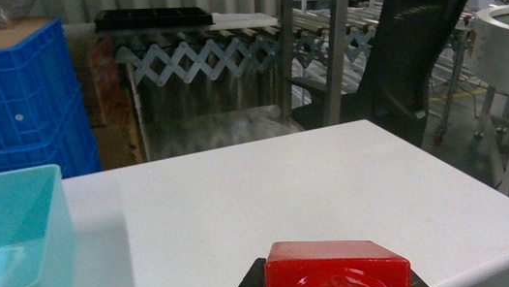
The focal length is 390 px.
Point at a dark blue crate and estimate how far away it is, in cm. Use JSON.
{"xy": [26, 81], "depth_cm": 63.9}
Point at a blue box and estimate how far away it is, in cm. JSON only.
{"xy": [24, 224], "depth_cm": 50.7}
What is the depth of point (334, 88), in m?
1.236
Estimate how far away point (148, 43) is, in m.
1.579
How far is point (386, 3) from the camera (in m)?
1.176
